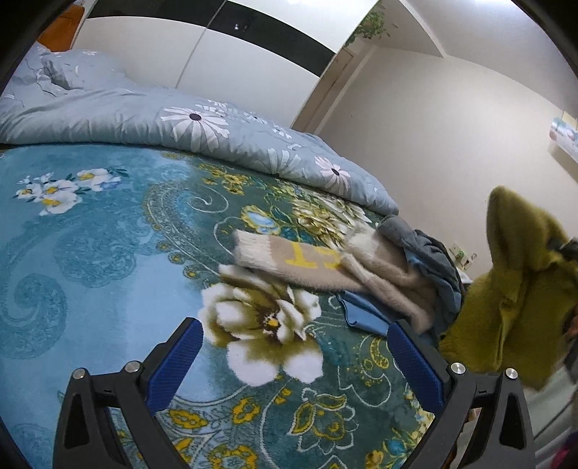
Q: Tell me the distance from the viewpoint to the beige knit garment at 308,258. No need to be exact.
A: 14 inches.
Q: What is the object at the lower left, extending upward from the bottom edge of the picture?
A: It is a black gripper finger with a dark blue pad on its inner side.
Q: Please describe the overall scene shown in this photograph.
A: The photograph shows a bed with a patterned blue cover, on which several pieces of fabric or clothing lie in a loose heap. Two dark gripper fingers extend into the view from the bottom, and a yellowish-olive fabric item appears at the right edge. A pale wall stands behind the bed.
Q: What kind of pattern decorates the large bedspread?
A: The bedspread is decorated with a pattern of flowers and swirling paisley shapes.
